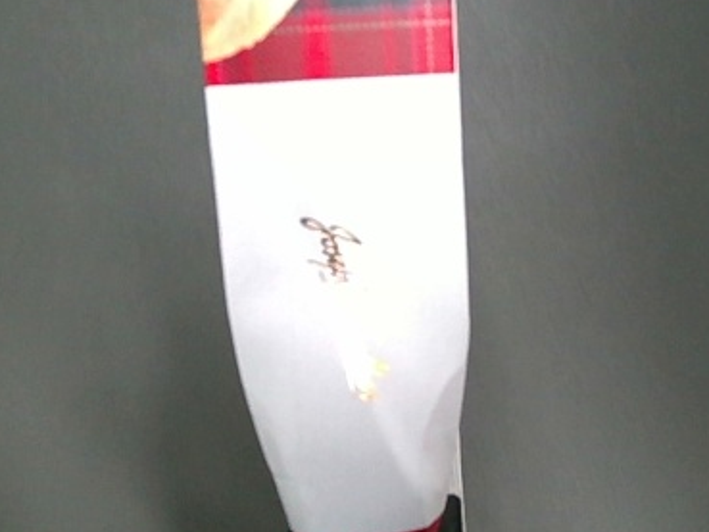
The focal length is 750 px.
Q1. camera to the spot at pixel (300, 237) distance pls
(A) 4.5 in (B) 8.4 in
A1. A

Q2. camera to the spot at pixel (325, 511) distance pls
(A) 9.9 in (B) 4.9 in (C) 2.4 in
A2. B

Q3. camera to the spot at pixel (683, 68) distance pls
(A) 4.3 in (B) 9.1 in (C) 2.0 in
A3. B

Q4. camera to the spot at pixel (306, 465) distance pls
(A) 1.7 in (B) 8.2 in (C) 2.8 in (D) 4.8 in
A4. D

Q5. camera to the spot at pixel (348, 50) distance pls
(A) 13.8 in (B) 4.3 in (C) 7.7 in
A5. B

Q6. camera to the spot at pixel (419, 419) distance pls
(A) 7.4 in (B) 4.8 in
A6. B

